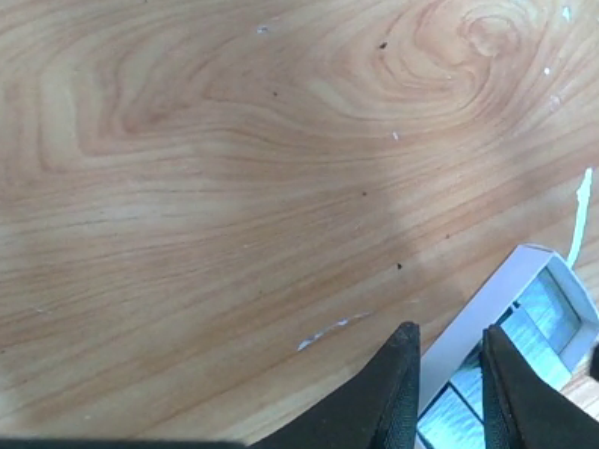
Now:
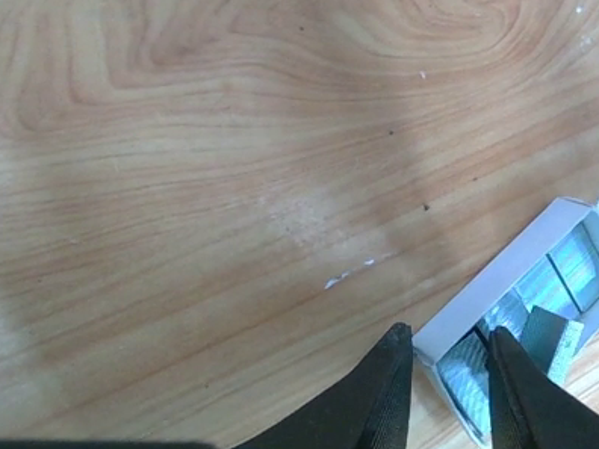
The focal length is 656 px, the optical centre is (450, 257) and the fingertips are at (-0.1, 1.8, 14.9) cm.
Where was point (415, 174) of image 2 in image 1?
[387, 234]
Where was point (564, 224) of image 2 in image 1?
[530, 269]
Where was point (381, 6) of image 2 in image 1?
[354, 70]
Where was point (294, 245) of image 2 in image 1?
[266, 308]
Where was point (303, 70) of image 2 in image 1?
[275, 134]
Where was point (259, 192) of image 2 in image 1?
[230, 256]
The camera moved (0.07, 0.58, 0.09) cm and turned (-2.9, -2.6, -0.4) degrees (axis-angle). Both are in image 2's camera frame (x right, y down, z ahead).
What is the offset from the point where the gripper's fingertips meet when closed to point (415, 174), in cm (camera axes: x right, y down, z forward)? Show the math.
Match in image 1: (387, 234)
Lens distortion: small
Corrected for the turn = (387, 234) rotated by (2.9, 2.6, 0.4) degrees = (417, 200)
Shift in y = 200 − 174 = 26 px
Pixels from centre = 200 − 257 = -57 px
Depth = (focal length × move down − pixels from centre × move ahead) / shift = (656 × 0.58 − (-57) × 0.09) / 26 = (380.48 − (-5.13)) / 26 = 385.61 / 26 = 14.8 cm
Right of the camera = (x − centre x) × depth / focal length = (415 − 450) × 14.8 / 656 = -0.8 cm
Down from the camera = (y − centre y) × depth / focal length = (174 − 257) × 14.8 / 656 = -1.9 cm
From the fingertips = (right, down, depth) − fingertips = (-0.8, -1.9, 14.8) − (-0.1, 1.8, 14.9) = (-0.7, -3.7, -0.1) cm
Would the fingertips close on that exact spot? no
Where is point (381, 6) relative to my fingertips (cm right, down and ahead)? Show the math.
Match in image 1: (354, 70)
Lens distortion: small
Corrected for the turn = (354, 70) rotated by (2.9, 2.6, 0.4) degrees = (384, 34)
Shift in y = 34 − 6 = 28 px
Pixels from centre = 34 − 257 = -223 px
Depth = (focal length × move down − pixels from centre × move ahead) / shift = (656 × 0.58 − (-223) × 0.09) / 28 = (380.48 − (-20.07)) / 28 = 400.55 / 28 = 14.3 cm
Right of the camera = (x − centre x) × depth / focal length = (381 − 450) × 14.3 / 656 = -1.5 cm
Down from the camera = (y − centre y) × depth / focal length = (6 − 257) × 14.3 / 656 = -5.5 cm
From the fingertips = (right, down, depth) − fingertips = (-1.5, -5.5, 14.3) − (-0.1, 1.8, 14.9) = (-1.4, -7.3, -0.6) cm
Would the fingertips close on that exact spot? no
